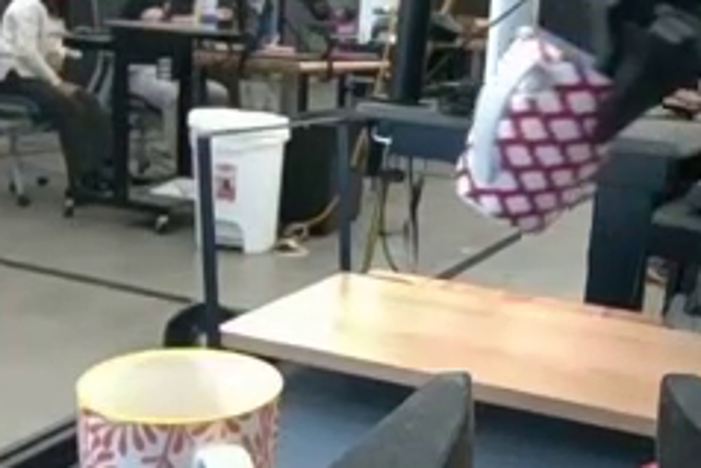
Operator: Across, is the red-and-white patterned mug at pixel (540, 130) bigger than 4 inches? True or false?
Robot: False.
